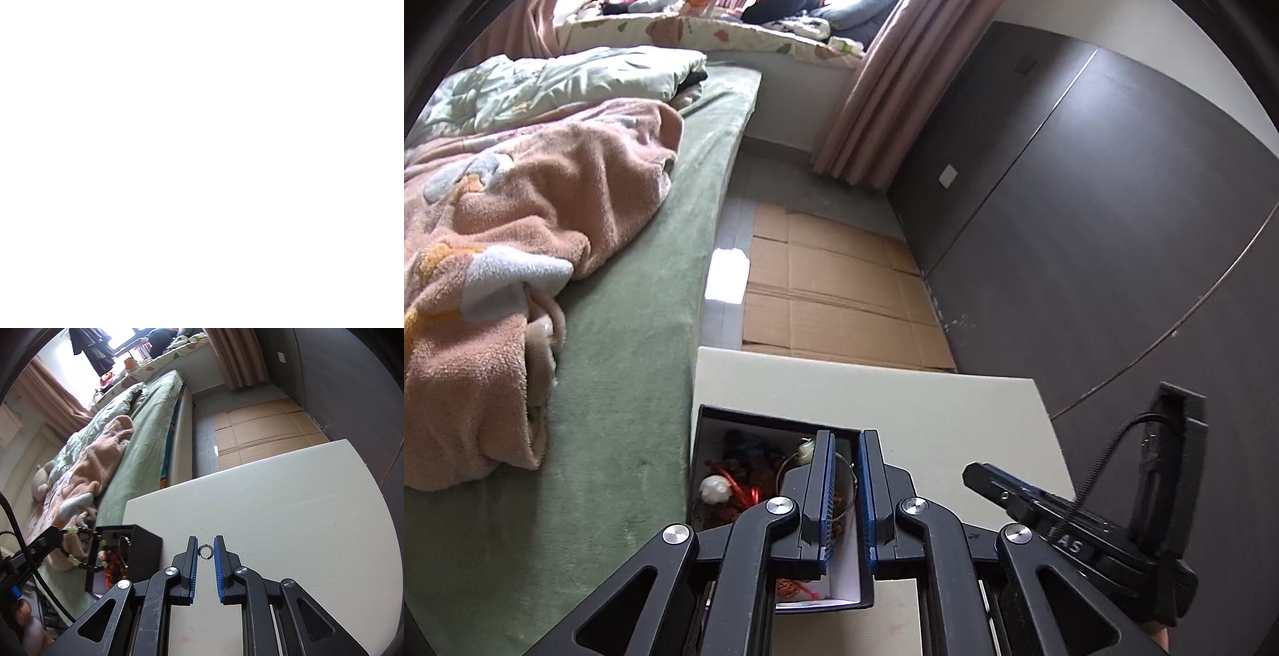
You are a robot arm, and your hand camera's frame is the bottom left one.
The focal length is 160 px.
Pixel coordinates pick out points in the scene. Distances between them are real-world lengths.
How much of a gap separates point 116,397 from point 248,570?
1030mm

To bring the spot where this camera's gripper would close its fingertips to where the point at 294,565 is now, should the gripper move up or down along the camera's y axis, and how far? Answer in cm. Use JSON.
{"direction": "down", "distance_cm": 3.1}

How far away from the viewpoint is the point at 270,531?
0.164 metres

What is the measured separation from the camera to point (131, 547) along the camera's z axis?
0.511ft

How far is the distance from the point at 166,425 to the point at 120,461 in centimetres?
28.4

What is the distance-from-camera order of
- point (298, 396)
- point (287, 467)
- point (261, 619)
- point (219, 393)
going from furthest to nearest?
point (219, 393) > point (298, 396) > point (287, 467) > point (261, 619)

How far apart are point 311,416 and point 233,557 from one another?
107.6 cm

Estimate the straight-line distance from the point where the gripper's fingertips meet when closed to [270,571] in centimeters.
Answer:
8.0

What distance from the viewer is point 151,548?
189 mm

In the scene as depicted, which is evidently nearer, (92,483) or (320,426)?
(92,483)

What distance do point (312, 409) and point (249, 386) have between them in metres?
0.788

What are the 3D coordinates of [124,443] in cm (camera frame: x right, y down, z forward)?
(-25.1, -18.3, 41.9)

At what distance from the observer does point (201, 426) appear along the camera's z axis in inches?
42.88

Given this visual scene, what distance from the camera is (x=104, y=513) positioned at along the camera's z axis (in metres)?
0.309

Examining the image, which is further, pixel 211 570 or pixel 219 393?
pixel 219 393

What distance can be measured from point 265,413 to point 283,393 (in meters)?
0.364

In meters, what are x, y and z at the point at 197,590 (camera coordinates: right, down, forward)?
(-0.008, 0.104, 0.163)

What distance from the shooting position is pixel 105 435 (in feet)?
1.402

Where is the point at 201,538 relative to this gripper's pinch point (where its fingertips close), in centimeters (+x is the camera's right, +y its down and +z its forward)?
(-0.5, 1.1, 6.5)

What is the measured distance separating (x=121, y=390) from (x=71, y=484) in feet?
4.675

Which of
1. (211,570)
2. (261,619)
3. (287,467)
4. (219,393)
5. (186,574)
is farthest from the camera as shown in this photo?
(219,393)

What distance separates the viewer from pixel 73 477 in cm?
34.2

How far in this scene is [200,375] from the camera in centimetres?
112.2

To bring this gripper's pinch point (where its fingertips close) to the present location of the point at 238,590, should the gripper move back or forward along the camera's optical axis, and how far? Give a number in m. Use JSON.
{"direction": "back", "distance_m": 0.063}

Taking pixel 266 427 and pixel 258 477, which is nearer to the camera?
pixel 258 477

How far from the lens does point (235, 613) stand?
13.5cm

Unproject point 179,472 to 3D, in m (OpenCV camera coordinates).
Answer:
(-0.097, -0.112, 0.584)
